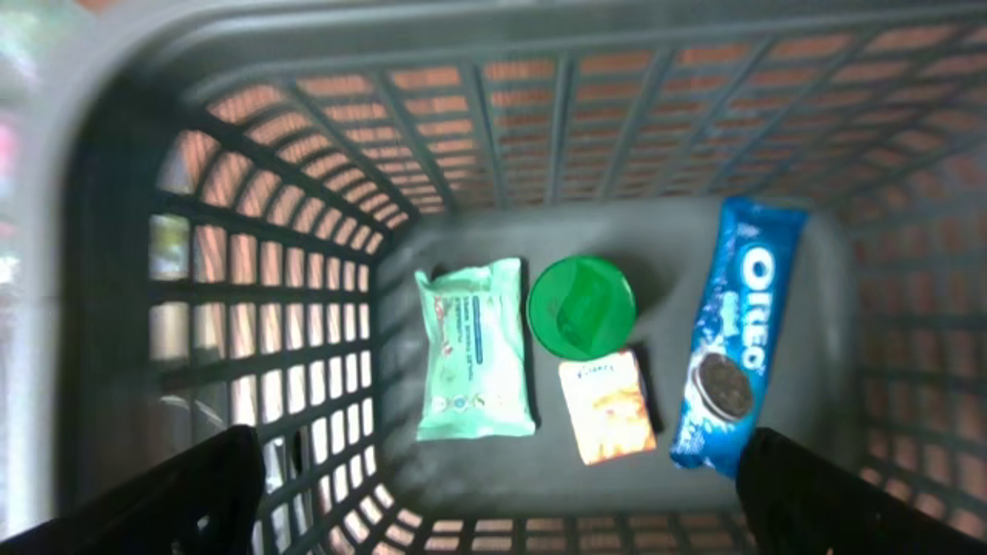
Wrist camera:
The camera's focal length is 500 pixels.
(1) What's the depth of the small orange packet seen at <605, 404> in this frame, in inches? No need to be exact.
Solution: 14
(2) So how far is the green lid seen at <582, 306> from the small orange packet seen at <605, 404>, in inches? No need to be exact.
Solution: 4
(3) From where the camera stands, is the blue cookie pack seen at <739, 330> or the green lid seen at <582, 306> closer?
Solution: green lid
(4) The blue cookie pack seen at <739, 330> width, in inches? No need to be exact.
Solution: 2
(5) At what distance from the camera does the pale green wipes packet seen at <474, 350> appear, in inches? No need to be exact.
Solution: 14
